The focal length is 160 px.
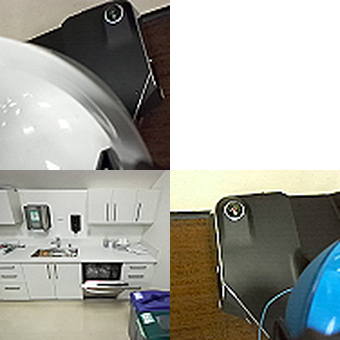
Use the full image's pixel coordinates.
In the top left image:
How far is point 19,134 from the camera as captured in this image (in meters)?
0.174

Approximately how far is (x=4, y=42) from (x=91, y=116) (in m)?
0.086

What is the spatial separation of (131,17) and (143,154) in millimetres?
407

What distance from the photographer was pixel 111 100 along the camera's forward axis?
0.114 m

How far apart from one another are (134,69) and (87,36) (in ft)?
0.572

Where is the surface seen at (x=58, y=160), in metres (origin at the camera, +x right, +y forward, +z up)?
(-0.026, 0.169, -0.077)

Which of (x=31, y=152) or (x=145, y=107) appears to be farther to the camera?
(x=145, y=107)

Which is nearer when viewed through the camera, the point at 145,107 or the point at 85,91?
the point at 85,91

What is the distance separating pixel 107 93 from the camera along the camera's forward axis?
0.116 meters

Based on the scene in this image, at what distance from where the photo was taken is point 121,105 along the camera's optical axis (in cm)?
11.9

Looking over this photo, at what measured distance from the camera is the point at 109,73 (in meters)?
0.438

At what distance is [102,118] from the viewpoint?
11.8 centimetres

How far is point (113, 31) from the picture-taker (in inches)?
18.04

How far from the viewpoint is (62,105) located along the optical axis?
0.162 metres

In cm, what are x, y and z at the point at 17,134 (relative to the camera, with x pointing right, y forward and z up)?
(-7.0, 17.4, -5.2)

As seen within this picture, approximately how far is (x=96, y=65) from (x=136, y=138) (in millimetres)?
353

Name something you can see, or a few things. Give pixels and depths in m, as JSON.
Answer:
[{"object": "white bowl", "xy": [29, 113], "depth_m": 0.172}]
